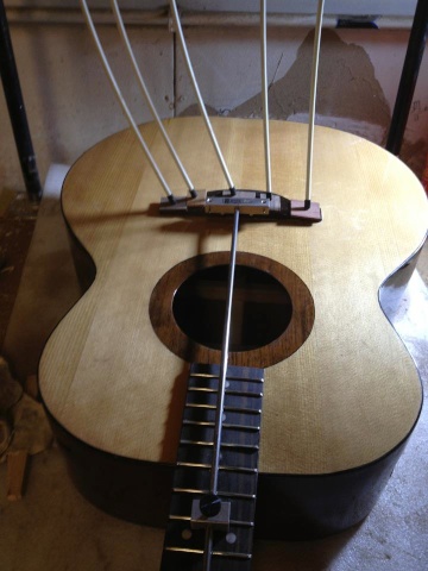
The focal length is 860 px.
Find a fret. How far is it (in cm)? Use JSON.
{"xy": [214, 552], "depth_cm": 52.7}
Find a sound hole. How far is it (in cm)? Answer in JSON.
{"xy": [246, 311], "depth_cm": 73.4}
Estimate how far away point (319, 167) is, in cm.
77.2
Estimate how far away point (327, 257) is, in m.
0.680
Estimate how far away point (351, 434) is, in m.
0.569
